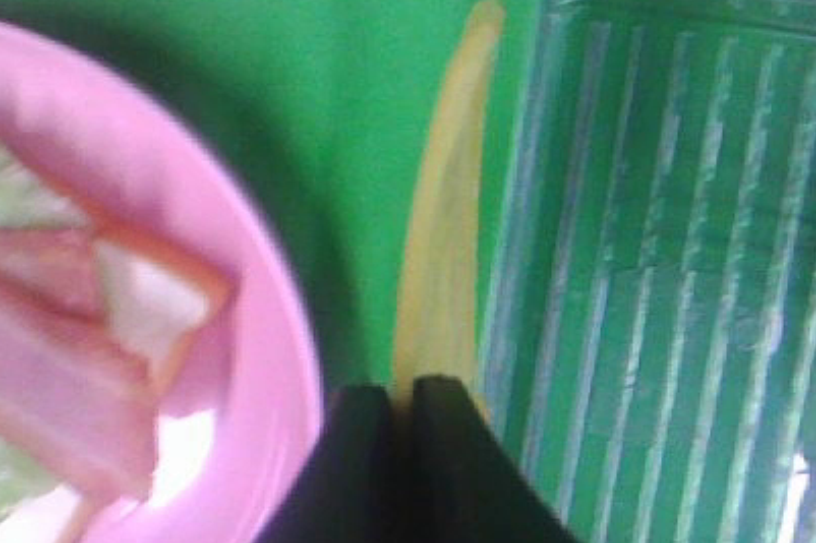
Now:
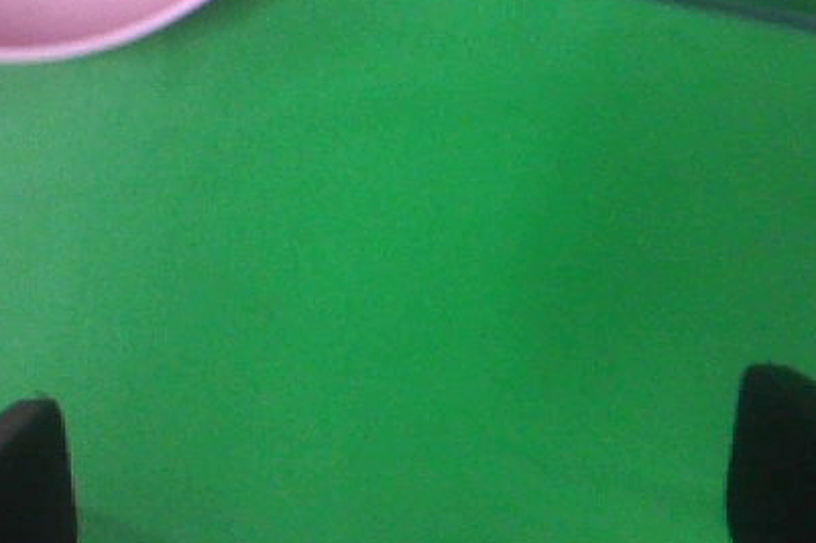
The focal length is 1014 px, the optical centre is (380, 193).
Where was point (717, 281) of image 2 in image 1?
out of view
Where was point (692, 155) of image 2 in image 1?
out of view
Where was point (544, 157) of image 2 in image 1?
out of view
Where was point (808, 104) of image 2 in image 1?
out of view
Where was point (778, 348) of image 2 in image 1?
out of view
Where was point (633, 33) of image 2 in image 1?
out of view
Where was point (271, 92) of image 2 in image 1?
out of view
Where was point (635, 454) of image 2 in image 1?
out of view
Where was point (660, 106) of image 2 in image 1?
out of view
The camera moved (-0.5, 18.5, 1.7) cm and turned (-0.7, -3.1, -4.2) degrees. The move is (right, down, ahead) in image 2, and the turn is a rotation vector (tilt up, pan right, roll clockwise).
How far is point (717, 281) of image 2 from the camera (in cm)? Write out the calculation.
In image 1: out of view, so can't triangulate
Depth by eye ≈ 27.8 cm
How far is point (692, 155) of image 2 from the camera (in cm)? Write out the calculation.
In image 1: out of view, so can't triangulate
Depth by eye ≈ 27.5 cm
